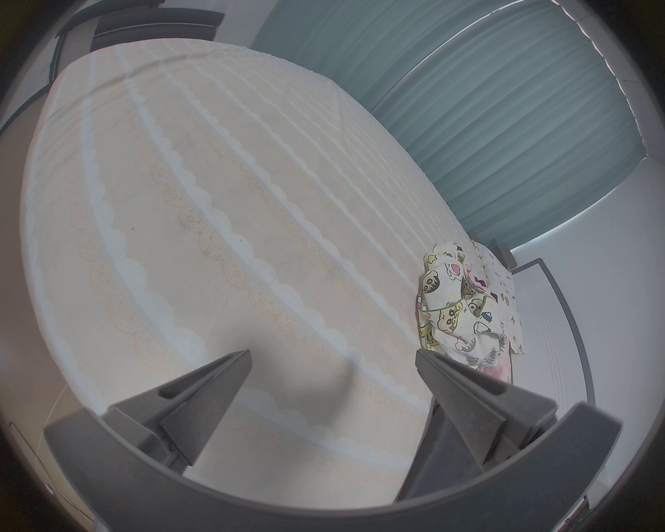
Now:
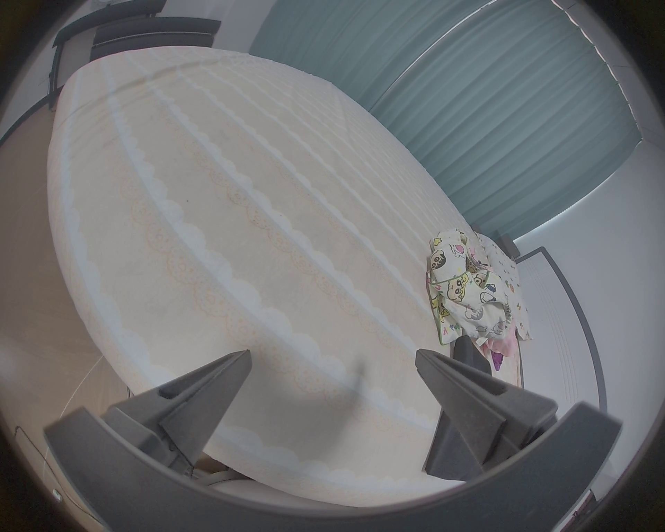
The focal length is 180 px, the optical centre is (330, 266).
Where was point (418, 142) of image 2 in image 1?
[419, 145]
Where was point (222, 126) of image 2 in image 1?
[190, 128]
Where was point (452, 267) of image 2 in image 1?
[446, 293]
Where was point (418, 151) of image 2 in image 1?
[419, 154]
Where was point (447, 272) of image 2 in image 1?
[440, 298]
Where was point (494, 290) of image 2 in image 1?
[489, 319]
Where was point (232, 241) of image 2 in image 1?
[177, 279]
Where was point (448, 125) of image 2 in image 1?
[450, 130]
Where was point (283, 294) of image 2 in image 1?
[234, 344]
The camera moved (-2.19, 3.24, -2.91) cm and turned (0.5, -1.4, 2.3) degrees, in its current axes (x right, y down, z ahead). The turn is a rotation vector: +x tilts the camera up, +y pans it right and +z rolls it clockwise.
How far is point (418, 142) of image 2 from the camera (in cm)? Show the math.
Same point in image 1: (419, 145)
Lens distortion: too large to triangulate
Depth ≈ 117.7 cm
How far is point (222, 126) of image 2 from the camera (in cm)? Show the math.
Same point in image 1: (190, 128)
Lens distortion: too large to triangulate
Depth ≈ 17.3 cm
